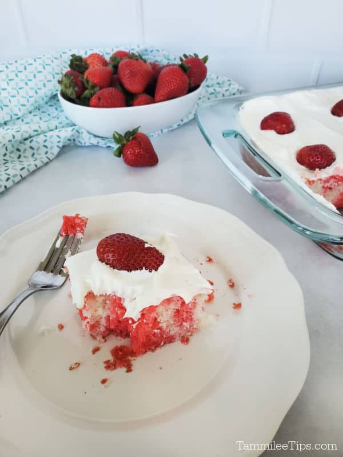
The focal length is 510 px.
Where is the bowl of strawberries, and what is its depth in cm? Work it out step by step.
Pixel: (129, 92)
Edge pixels: (58, 96), (200, 86)
Apparent size = √((200 - 58)² + (96 - 86)²) = 142 px
True size ≈ 17.6 cm
Distance = focal length · true size / apparent size = 510 · 17.6 / 142 = 63.2 cm
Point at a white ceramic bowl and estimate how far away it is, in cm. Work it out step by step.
Pixel: (130, 115)
Edge pixels: (71, 119), (191, 110)
Apparent size = √((191 - 71)² + (119 - 110)²) = 120 px
True size ≈ 14.9 cm
Distance = focal length · true size / apparent size = 510 · 14.9 / 120 = 63.3 cm
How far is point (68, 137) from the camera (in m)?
0.657
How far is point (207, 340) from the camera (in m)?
0.401
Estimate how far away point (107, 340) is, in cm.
40.9
